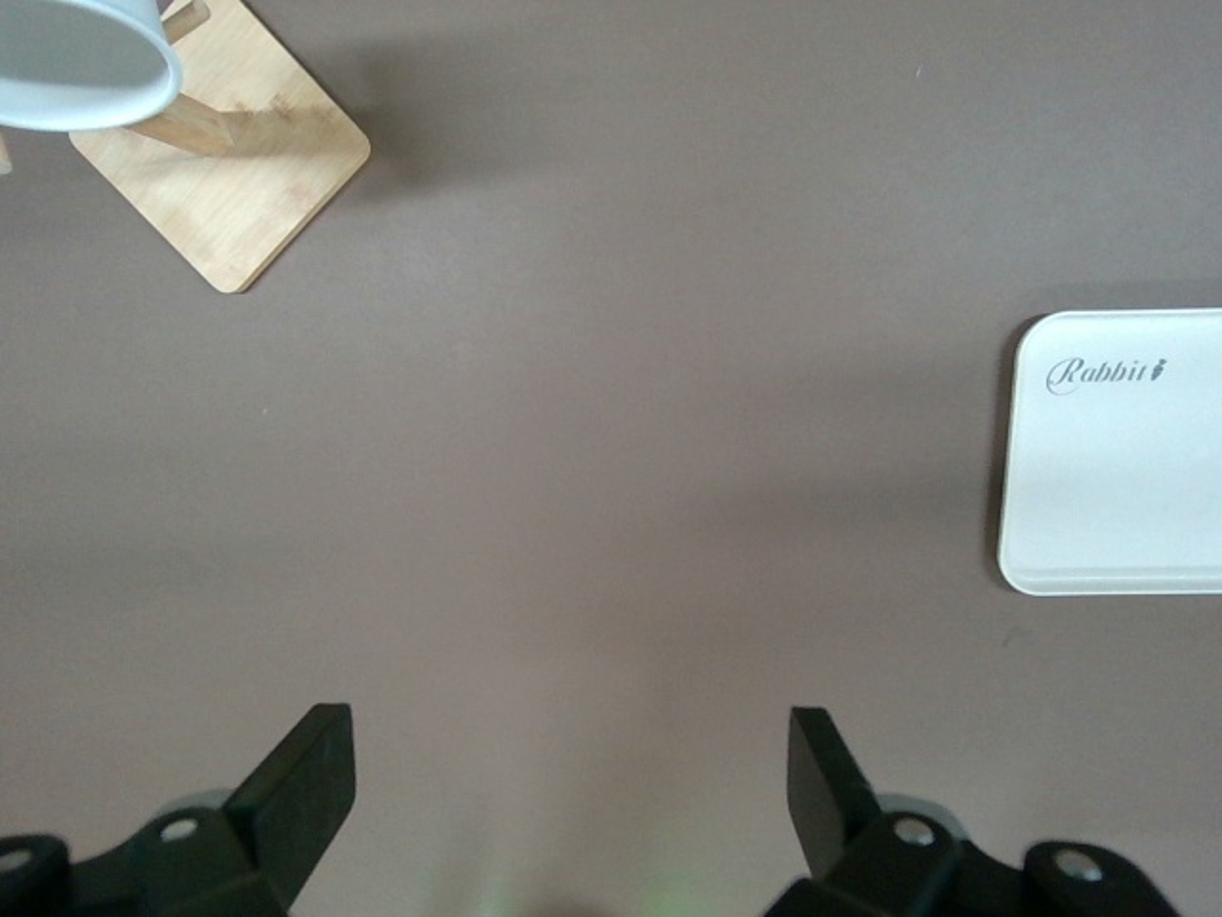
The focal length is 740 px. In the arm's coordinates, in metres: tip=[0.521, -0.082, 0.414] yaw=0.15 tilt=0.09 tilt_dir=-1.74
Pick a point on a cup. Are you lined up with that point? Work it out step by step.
Cup: pixel (86, 65)
Spot straight below the gripper: (619, 451)
Offset right in the picture ≈ -0.218 m
Offset up in the picture ≈ 0.210 m
Picture right, in the arm's axes = (cos(yaw), sin(yaw)) = (cos(0.15), sin(0.15)) = (0.989, 0.149)
Picture up, in the arm's axes = (-sin(yaw), cos(yaw)) = (-0.149, 0.989)
Move = offset right × picture right + offset up × picture up = -0.218 × (0.989, 0.149) + 0.210 × (-0.149, 0.989) = (-0.247, 0.175) m
New position = tip + move = (0.521, -0.082) + (-0.247, 0.175) = (0.274, 0.093) m
Distance to move = √((-0.247)² + 0.175²) = 0.303 m
Lined up (within 0.02 m)? 0.303 ≥ 0.02, so no
